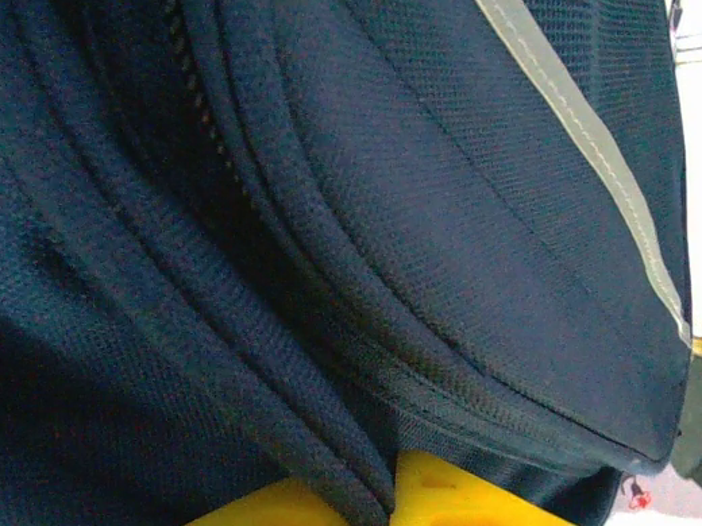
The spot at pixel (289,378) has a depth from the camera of 2.9 inches.
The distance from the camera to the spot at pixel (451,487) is 3.2 inches.
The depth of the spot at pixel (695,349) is 9.1 inches.
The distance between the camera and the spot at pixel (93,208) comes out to 2.5 inches.
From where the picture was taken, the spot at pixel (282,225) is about 2.8 inches away.
